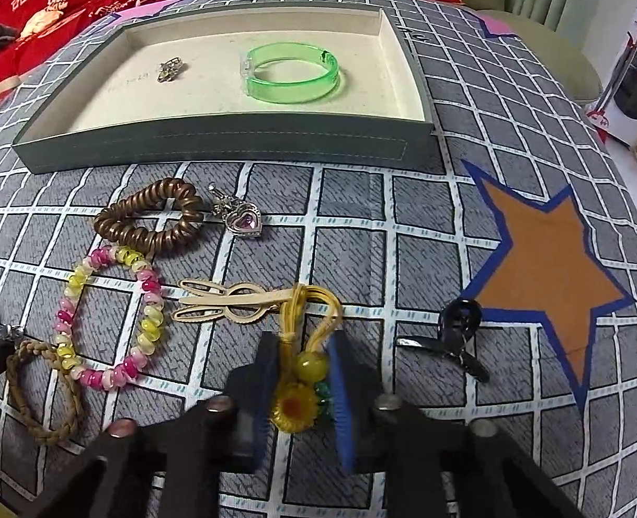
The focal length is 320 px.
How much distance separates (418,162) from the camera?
171 mm

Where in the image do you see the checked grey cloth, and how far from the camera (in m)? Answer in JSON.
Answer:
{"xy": [362, 240], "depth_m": 0.151}

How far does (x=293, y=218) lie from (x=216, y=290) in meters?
0.05

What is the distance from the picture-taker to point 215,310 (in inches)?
5.26

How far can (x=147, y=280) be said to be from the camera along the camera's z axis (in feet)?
0.43

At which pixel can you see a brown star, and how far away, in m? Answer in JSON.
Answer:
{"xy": [547, 279], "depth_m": 0.146}

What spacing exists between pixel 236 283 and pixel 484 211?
0.14 metres

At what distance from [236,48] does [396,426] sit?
31.0 cm

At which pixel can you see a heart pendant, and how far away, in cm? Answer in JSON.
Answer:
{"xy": [244, 219], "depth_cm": 15.2}

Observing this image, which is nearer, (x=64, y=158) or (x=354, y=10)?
(x=64, y=158)

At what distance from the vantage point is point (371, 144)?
16.0 cm

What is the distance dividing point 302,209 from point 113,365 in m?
0.12

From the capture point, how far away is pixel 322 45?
252 millimetres

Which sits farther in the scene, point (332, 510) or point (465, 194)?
point (465, 194)

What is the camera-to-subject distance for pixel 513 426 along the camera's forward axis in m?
0.11

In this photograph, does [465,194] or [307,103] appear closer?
[465,194]

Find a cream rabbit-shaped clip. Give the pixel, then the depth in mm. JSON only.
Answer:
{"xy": [226, 305], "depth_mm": 134}

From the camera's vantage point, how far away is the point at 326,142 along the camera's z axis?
0.16 m

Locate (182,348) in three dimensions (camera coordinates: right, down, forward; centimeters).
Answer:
(-5.7, 3.8, 12.5)

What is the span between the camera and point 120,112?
7.89 inches

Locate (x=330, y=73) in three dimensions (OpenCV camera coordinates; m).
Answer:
(0.010, -0.129, 0.198)

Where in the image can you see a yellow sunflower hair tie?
(296, 405)
